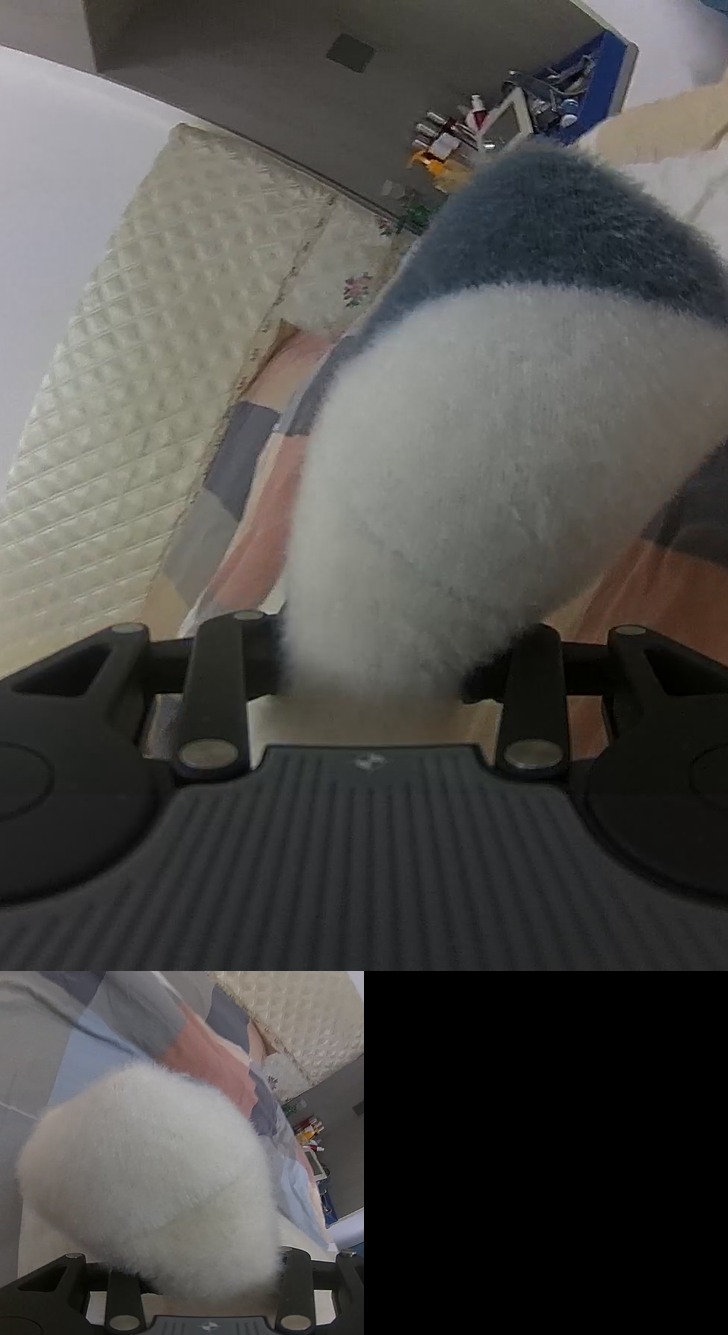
Along the viewing axis, point (216, 1046) lies beyond point (42, 994) by 21 cm.
Measured in 3D, the distance from point (216, 1046) to the cream quilted headboard near (282, 991) is 42 cm.
The distance between the camera and the cream quilted headboard near (282, 991) comes out to 76 cm.
When point (225, 986) and point (82, 981) are compared by camera distance, the farther is point (225, 986).
